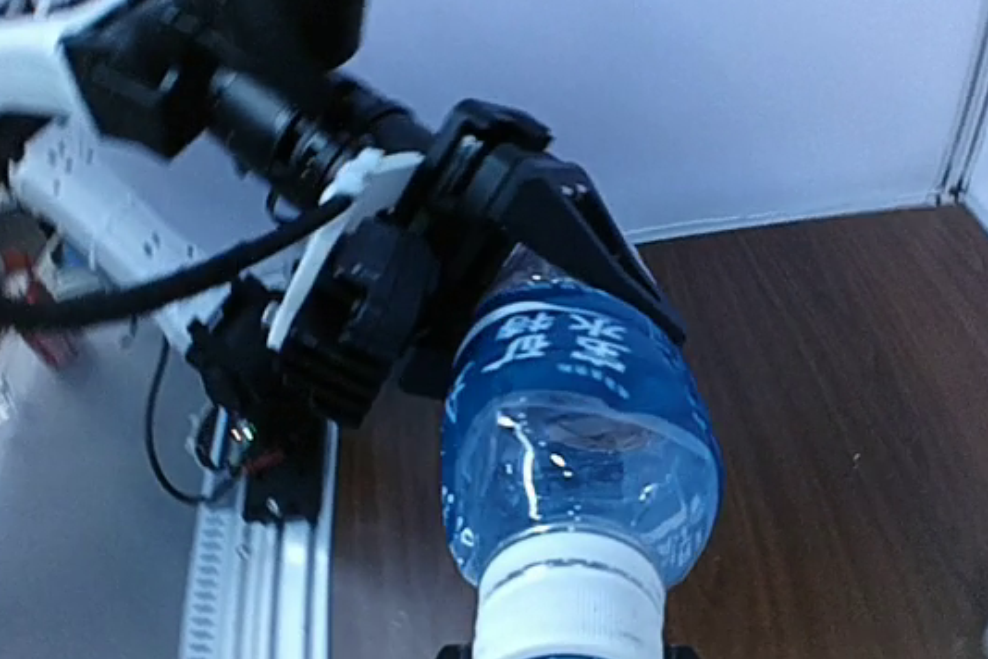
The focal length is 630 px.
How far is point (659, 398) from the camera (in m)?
0.130
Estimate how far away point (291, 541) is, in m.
0.445
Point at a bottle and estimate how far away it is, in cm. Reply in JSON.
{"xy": [580, 448], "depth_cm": 11.7}
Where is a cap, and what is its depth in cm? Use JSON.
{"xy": [568, 652], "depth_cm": 7.5}
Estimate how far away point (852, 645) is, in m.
0.358
